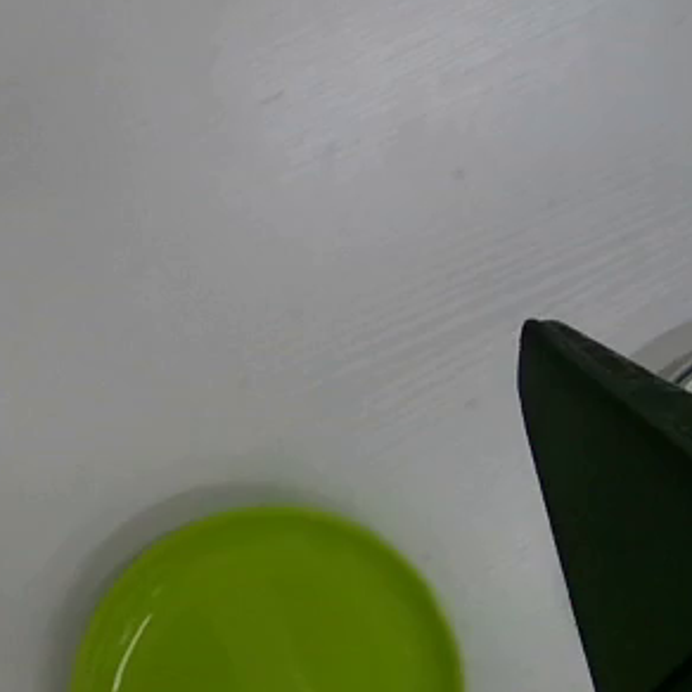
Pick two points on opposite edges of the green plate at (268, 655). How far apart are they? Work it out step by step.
Actual size ≈ 14.4 cm
Edge pixels: (81, 651), (456, 651)
Apparent size = 456 − 81 = 375 px
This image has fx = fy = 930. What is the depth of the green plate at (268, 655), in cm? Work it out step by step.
Depth = focal length × actual size ÷ apparent size = 930 × 14.4 ÷ 375 = 35.7 cm
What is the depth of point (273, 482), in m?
0.366
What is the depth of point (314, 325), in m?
0.371
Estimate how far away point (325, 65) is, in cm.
37.7
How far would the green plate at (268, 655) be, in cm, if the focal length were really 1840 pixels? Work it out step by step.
Depth = focal length × actual size ÷ apparent size = 1840 × 14.4 ÷ 375 = 70.7 cm
